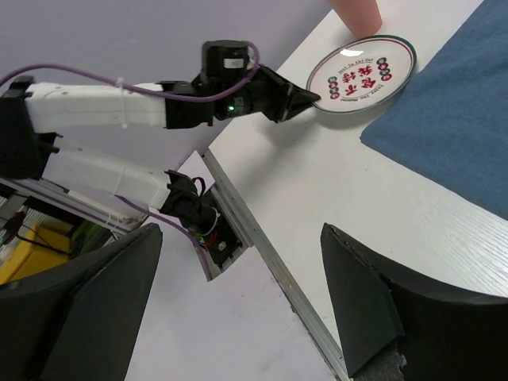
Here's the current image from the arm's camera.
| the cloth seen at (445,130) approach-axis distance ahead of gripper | 26.8 centimetres. |
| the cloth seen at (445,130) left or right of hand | Right. |
